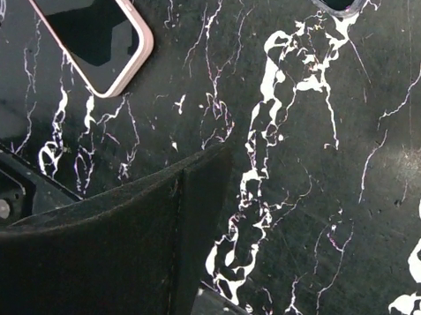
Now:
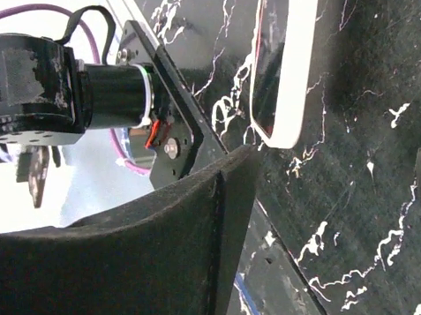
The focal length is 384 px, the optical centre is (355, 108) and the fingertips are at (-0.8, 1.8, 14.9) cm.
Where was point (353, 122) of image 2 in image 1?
[155, 120]
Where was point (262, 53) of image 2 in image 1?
[74, 94]
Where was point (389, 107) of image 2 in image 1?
[174, 101]
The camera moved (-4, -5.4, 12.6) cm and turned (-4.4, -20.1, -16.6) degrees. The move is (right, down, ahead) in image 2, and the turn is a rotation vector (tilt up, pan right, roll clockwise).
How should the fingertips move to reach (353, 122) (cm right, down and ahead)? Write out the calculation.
Same point in image 1: (155, 120)
Lens distortion: small
With the camera's turn undone = (155, 120) rotated by (4.4, 20.1, 16.6) degrees = (311, 57)
Parallax in y = 57 − 122 = -65 px
Pixels from centre = 57 − 108 = -51 px
Depth = (focal length × move down − pixels from centre × move ahead) ÷ parallax = (384 × (-5.4) − (-51) × 12.6) ÷ (-65) = (-2073.6 − (-642.6)) ÷ (-65) = -1431 ÷ (-65) = 22.0 cm
Right of the camera = (x − centre x) × depth ÷ focal length = (353 − 355) × 22.0 ÷ 384 = -0.1 cm
Down from the camera = (y − centre y) × depth ÷ focal length = (122 − 108) × 22.0 ÷ 384 = 0.8 cm
Offset = (right, down, depth) − fingertips = (-0.1, 0.8, 22.0) − (-0.8, 1.8, 14.9) = (0.7, -1.0, 7.1) cm
Between the fingers? no
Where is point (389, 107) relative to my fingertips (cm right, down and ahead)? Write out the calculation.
Same point in image 1: (174, 101)
Lens distortion: small
With the camera's turn undone = (174, 101) rotated by (4.4, 20.1, 16.6) degrees = (331, 45)
Parallax in y = 45 − 107 = -62 px
Pixels from centre = 45 − 108 = -63 px
Depth = (focal length × move down − pixels from centre × move ahead) ÷ parallax = (384 × (-5.4) − (-63) × 12.6) ÷ (-62) = (-2073.6 − (-793.8)) ÷ (-62) = -1279.8 ÷ (-62) = 20.6 cm
Right of the camera = (x − centre x) × depth ÷ focal length = (389 − 355) × 20.6 ÷ 384 = 1.8 cm
Down from the camera = (y − centre y) × depth ÷ focal length = (107 − 108) × 20.6 ÷ 384 = -0.1 cm
Offset = (right, down, depth) − fingertips = (1.8, -0.1, 20.6) − (-0.8, 1.8, 14.9) = (2.6, -1.9, 5.7) cm
Between the fingers? no
